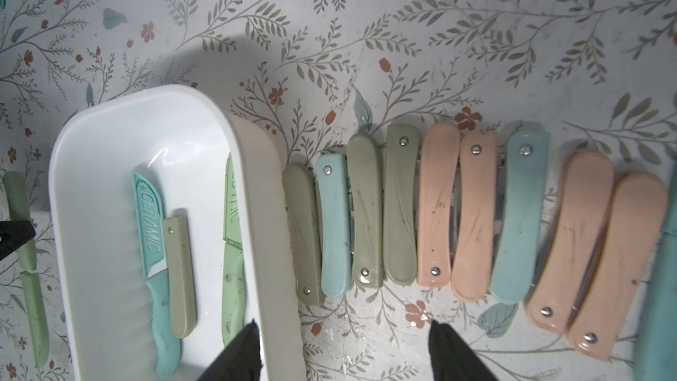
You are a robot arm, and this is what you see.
Query: How far to go forward till I'm level with the long teal sheathed knife at pixel <670, 305>?
Result: 4.1 cm
Query: Horizontal alignment with the long teal sheathed knife at pixel <670, 305> requires moving which way, left or right?
Result: right
